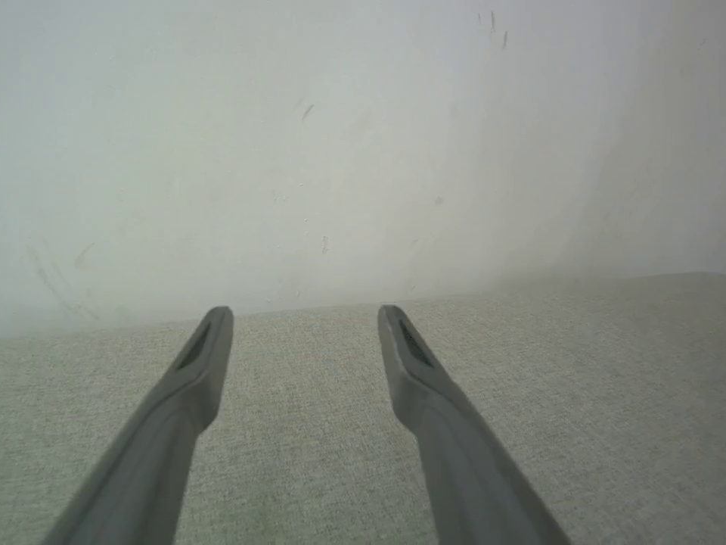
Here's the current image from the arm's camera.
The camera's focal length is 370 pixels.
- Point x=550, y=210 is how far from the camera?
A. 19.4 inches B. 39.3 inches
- A. 19.4 inches
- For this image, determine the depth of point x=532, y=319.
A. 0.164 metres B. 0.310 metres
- B. 0.310 metres
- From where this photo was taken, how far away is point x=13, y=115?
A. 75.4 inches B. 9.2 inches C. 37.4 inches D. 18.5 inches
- B. 9.2 inches
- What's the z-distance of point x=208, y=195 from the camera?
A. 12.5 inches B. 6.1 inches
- A. 12.5 inches
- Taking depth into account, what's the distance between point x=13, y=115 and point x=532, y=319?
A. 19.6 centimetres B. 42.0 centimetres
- B. 42.0 centimetres
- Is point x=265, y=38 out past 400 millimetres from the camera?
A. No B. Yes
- A. No
